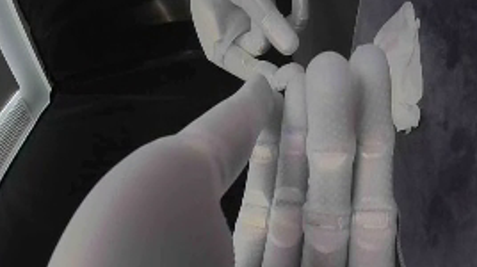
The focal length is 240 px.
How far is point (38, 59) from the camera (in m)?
1.267
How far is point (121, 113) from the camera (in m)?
1.175
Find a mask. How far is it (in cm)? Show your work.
Pixel: (399, 63)
Edges: (395, 13), (403, 131)
Span in the image = √((403 - 395)² + (131 - 13)²) = 118 px
Real span ≈ 9.4 cm
Distance from the camera = focal length × real span / span in the image = 240 × 9.4 / 118 = 19.1 cm
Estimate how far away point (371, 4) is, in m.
0.225
